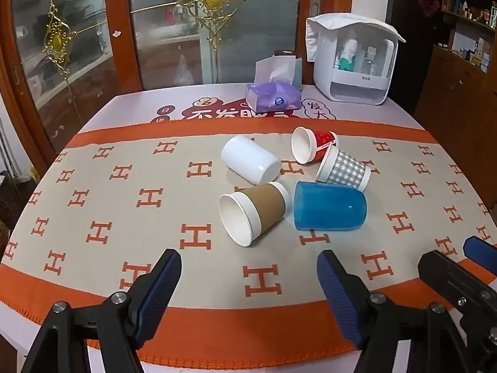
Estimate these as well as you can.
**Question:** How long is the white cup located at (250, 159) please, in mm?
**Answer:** 107 mm.

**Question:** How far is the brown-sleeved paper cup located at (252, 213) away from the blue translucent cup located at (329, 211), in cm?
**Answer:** 11.1 cm.

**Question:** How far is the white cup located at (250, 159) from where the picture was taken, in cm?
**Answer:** 37.8 cm.

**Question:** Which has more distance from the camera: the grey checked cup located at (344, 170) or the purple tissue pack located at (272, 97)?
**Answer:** The purple tissue pack.

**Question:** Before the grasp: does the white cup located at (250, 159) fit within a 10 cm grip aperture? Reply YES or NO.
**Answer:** YES.

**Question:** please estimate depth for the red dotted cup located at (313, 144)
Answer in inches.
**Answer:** 15.9 in.

